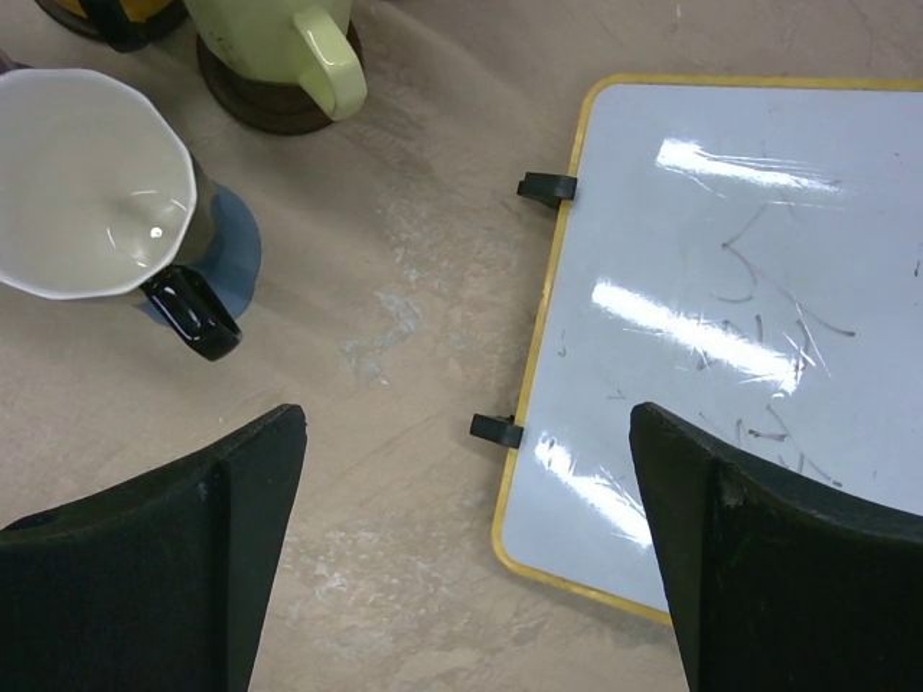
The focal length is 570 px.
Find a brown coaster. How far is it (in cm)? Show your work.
Location: (277, 108)
Edges: (201, 71), (319, 128)
Apparent size = √((319 - 201)² + (128 - 71)²) = 131 px
Real size ≈ 7.0 cm
Distance from the camera = focal length × real size / apparent size = 570 × 7.0 / 131 = 30.5 cm
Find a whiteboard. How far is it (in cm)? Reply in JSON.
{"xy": [739, 274], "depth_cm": 30.2}
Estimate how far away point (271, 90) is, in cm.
31.5
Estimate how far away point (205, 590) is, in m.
0.094
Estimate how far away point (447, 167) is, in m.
0.349
